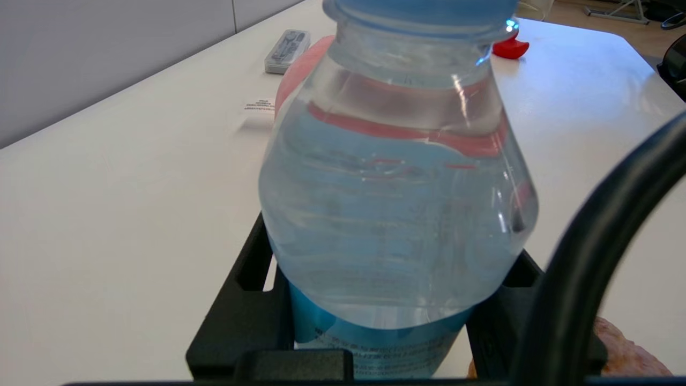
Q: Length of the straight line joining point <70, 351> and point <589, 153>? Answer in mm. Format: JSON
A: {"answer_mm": 410}
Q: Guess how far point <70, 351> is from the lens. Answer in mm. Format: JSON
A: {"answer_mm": 159}
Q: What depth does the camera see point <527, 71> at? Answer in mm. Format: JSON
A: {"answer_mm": 472}
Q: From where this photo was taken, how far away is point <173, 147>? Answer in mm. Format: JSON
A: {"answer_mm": 282}
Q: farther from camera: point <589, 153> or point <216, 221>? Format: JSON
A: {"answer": "point <589, 153>"}
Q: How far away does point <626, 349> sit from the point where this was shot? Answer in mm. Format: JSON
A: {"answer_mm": 130}
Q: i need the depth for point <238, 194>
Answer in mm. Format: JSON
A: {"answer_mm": 246}
